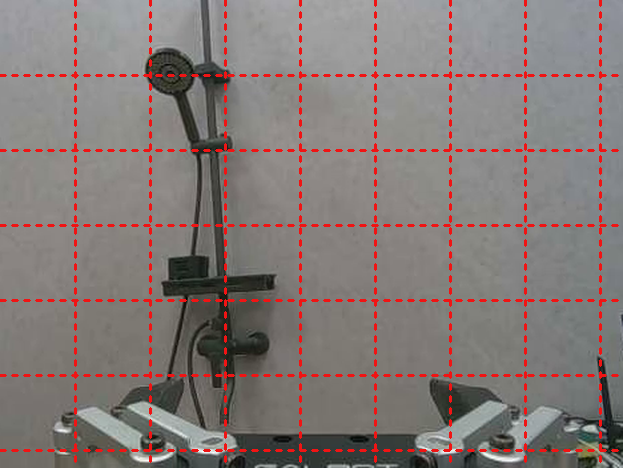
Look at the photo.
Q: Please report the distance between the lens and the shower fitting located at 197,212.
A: 4.6 ft
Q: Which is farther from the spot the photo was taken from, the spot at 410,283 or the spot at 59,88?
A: the spot at 59,88
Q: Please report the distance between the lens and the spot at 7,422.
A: 5.0 ft
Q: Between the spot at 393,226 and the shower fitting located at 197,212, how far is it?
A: 1.7 ft
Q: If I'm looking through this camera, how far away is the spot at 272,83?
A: 4.6 ft
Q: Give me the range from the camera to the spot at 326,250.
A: 4.4 ft
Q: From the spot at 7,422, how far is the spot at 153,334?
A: 1.9 ft
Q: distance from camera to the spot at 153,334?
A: 4.7 ft
